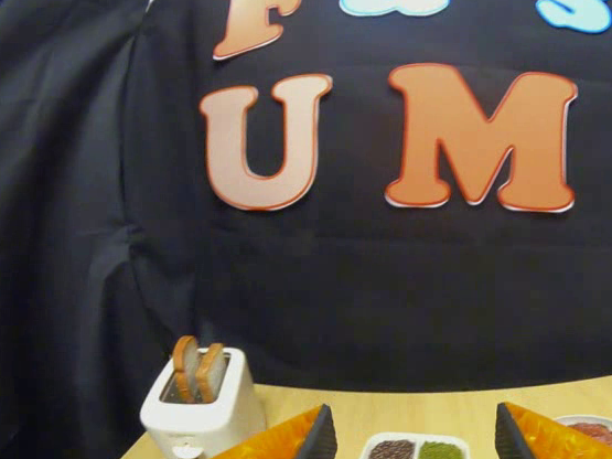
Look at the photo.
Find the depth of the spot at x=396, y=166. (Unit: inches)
26.0
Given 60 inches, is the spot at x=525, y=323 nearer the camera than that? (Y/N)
Y
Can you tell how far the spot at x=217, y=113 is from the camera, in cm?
76.8
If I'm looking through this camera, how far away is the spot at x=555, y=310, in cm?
60.5
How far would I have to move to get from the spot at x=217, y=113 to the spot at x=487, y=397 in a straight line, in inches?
35.2
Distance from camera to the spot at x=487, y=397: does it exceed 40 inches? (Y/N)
N
